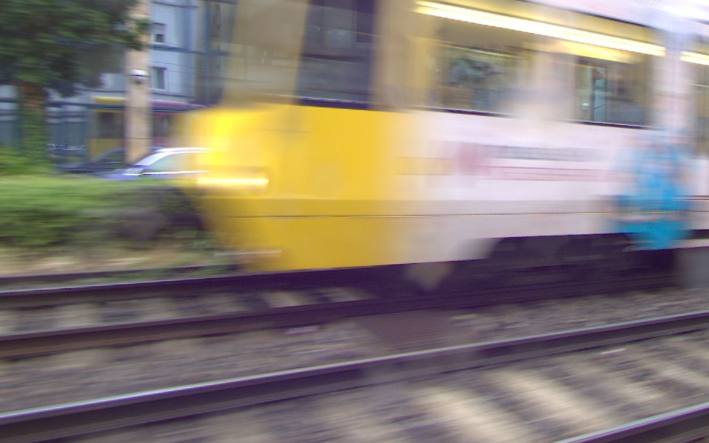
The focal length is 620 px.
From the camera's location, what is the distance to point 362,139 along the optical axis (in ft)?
17.2

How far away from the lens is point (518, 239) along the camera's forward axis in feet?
19.7

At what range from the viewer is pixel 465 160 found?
18.4ft

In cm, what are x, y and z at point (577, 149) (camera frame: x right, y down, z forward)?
(232, -72, 620)

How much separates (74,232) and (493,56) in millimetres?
5249

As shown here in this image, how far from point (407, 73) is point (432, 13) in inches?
22.4

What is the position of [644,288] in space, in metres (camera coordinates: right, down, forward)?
(3.56, 0.80, 7.32)

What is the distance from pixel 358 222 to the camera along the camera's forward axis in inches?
210

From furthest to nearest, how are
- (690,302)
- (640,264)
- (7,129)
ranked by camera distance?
(7,129) → (640,264) → (690,302)

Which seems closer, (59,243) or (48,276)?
(48,276)

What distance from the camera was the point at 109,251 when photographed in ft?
25.2

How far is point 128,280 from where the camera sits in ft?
25.9

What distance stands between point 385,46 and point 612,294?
13.2 ft

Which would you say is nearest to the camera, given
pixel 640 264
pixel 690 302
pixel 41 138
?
pixel 690 302

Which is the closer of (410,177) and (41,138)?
(410,177)

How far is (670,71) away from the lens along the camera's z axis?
23.3ft

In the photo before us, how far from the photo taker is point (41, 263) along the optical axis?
23.5 ft

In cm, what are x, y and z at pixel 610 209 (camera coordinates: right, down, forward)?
(278, -12, 646)

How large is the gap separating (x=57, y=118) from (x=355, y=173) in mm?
15288

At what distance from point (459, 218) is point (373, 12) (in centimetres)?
193

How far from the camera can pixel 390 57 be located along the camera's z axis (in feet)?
18.2

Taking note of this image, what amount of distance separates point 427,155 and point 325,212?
41.0 inches
